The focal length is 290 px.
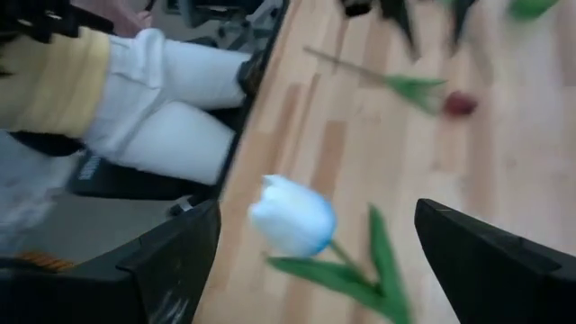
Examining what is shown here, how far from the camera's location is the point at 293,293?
0.40 meters

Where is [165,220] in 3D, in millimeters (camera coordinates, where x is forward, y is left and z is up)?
(1336, 585, -262)

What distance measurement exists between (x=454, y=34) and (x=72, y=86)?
0.75 metres

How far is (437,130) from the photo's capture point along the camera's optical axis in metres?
0.47

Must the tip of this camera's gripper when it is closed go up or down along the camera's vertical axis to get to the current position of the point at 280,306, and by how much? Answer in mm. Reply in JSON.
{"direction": "down", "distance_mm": 179}

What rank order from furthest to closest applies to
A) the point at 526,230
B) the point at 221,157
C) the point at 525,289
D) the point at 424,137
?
the point at 221,157 → the point at 424,137 → the point at 526,230 → the point at 525,289

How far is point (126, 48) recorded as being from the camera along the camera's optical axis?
76.3 cm

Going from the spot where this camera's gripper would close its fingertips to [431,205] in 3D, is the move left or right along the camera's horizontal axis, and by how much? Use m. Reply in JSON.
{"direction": "right", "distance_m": 0.036}

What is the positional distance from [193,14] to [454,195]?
1.34 m

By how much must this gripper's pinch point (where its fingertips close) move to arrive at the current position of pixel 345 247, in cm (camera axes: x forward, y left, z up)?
(30.7, -6.5, -10.1)

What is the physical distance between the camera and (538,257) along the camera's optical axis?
0.06 m

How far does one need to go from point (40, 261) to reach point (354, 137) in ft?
5.47

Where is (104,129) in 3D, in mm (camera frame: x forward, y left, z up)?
(699, 453, 83)

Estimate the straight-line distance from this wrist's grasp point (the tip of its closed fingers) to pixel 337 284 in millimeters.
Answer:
328

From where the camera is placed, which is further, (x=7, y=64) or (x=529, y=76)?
(x=7, y=64)

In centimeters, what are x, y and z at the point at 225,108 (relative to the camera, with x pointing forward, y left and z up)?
(90.8, 20.8, 17.1)

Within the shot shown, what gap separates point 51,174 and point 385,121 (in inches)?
71.16

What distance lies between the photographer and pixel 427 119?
47.7cm

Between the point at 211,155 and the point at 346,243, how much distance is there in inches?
17.47

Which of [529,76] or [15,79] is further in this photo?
[15,79]

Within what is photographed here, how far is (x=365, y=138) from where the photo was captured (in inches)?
19.10

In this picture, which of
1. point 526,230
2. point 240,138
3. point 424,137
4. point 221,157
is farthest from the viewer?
point 221,157

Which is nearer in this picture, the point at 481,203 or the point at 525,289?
the point at 525,289

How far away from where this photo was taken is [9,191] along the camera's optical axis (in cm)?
145.6

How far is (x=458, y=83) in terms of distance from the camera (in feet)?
1.62

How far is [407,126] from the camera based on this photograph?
0.48 metres

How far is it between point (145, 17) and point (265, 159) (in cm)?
230.3
